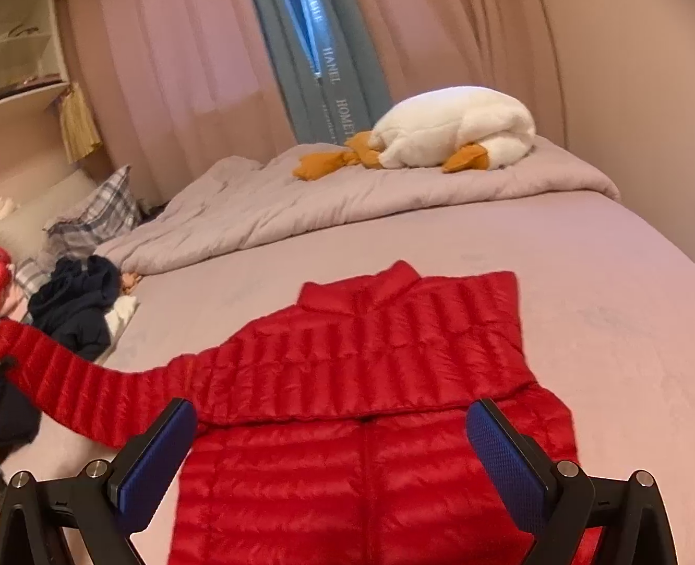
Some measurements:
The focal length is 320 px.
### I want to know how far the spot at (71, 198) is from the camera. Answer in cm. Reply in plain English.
Roughly 108.9 centimeters from the viewpoint.

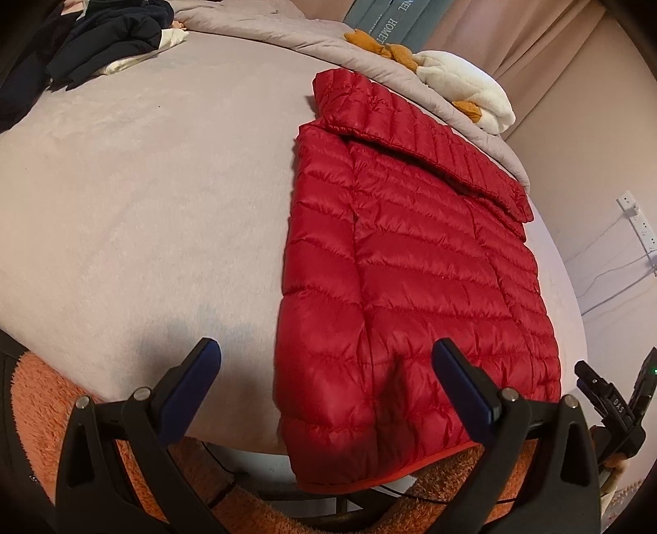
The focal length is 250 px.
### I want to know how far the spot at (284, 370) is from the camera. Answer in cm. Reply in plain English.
Roughly 12.3 centimeters from the viewpoint.

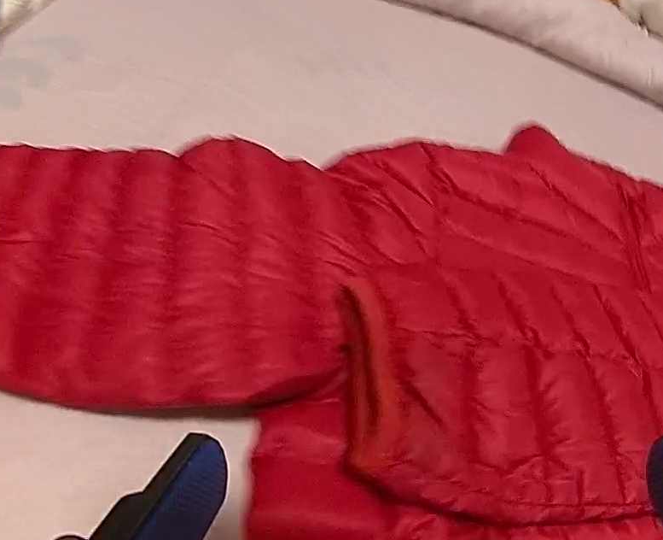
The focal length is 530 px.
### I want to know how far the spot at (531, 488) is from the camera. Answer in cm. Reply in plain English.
Roughly 18.0 centimeters from the viewpoint.

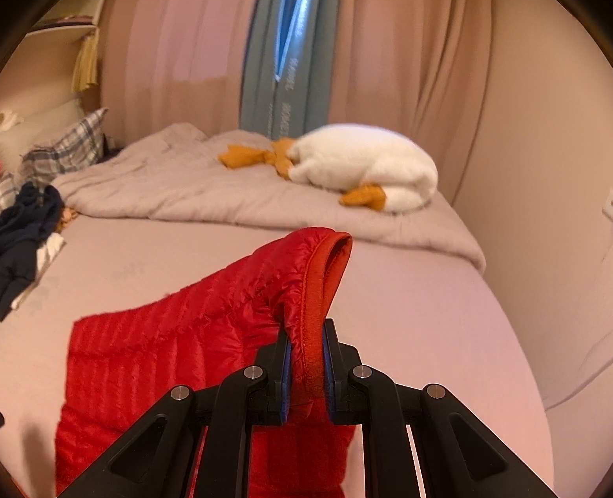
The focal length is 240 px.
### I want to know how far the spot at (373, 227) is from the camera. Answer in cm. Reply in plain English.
Roughly 63.4 centimeters from the viewpoint.

